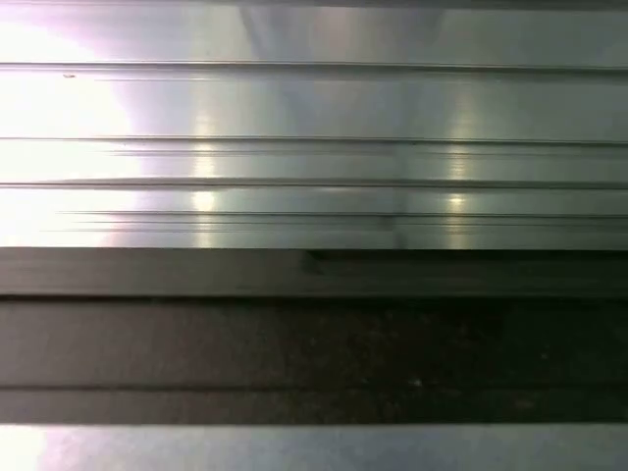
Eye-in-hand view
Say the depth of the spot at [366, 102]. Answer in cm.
The spot at [366, 102] sits about 20.9 cm away.

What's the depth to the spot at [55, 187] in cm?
Estimated at 22.6 cm.

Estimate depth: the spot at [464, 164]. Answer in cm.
Close to 22.2 cm.

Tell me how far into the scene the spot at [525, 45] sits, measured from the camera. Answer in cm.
Estimated at 20.1 cm.

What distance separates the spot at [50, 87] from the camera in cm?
The spot at [50, 87] sits about 20.8 cm away.

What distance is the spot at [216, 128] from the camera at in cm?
Approximately 21.4 cm.

